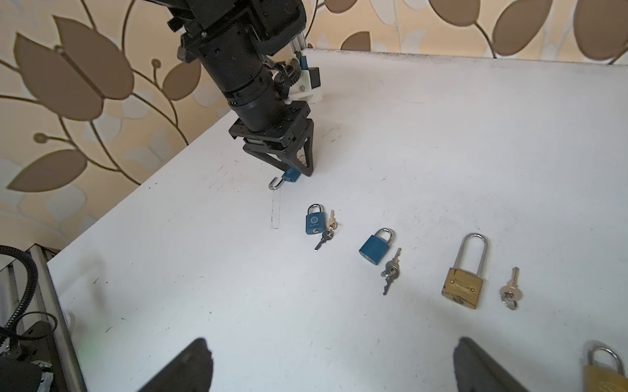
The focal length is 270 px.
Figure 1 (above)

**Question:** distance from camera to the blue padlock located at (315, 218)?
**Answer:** Maybe 34.7 cm.

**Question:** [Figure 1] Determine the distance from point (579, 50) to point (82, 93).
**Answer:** Best guess: 84.4 cm.

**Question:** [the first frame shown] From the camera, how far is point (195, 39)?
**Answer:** The depth is 26.2 cm.

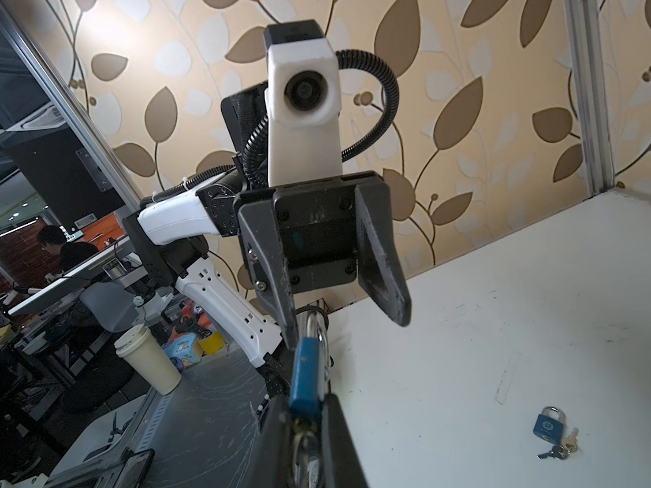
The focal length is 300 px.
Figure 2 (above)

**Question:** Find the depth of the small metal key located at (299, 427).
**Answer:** Looks like 7.8 cm.

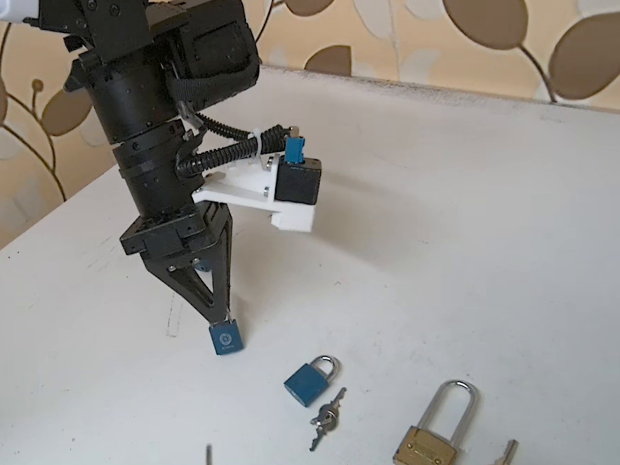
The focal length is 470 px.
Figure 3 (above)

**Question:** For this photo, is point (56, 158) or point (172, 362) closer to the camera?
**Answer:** Looks like point (172, 362).

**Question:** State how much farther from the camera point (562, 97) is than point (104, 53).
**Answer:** I'd say 33.2 cm.

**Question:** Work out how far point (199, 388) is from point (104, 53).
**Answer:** Roughly 25.2 cm.

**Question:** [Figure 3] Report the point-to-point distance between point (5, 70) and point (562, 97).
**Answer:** Looks like 69.9 cm.

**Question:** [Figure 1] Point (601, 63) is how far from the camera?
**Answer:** Approximately 38.6 cm.

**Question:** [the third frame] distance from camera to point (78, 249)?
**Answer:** Approximately 55.6 cm.

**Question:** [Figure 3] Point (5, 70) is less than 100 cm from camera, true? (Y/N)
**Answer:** Y.

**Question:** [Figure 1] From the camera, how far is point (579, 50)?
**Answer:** 39.5 cm, roughly.

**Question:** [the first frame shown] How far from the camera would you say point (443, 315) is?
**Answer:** That's 23.8 cm.

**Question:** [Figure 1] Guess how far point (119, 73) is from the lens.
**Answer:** Somewhere near 54.7 cm.

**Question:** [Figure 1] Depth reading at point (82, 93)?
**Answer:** 51.9 cm.

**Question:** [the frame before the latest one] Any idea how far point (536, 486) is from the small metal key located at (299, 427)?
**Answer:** Just about 42.2 cm.

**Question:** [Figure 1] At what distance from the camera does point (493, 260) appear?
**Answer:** I'd say 25.2 cm.

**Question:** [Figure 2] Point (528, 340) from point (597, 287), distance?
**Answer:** That's roughly 14.9 cm.

